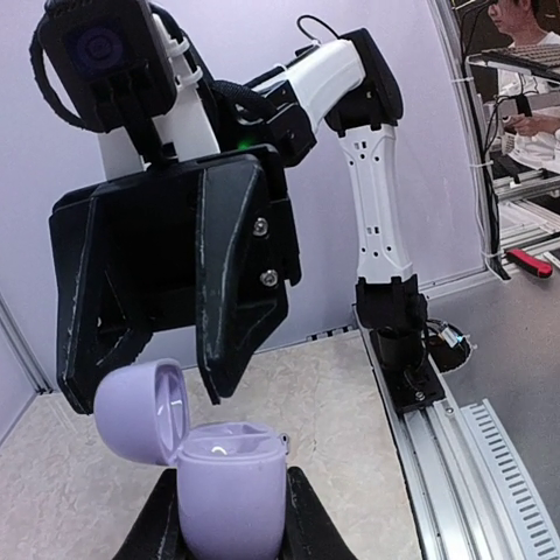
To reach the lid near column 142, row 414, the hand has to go left.
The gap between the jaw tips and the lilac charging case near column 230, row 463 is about 4 cm.
